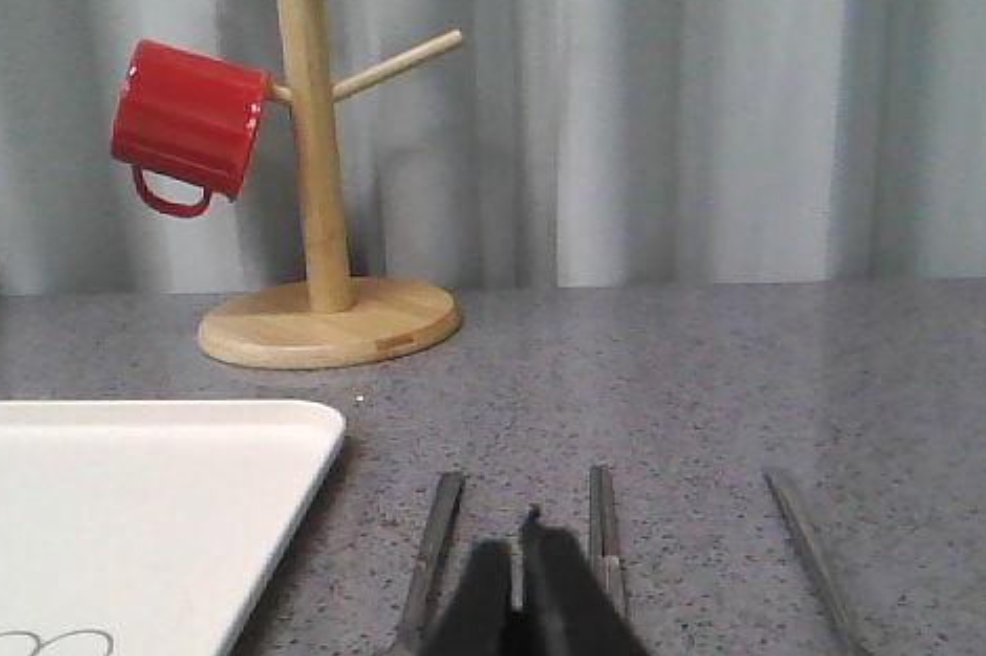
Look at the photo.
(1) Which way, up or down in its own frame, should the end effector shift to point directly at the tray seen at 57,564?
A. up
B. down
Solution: B.
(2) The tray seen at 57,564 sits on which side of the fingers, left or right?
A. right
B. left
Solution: B.
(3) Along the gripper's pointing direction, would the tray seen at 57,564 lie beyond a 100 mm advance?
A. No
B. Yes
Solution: B.
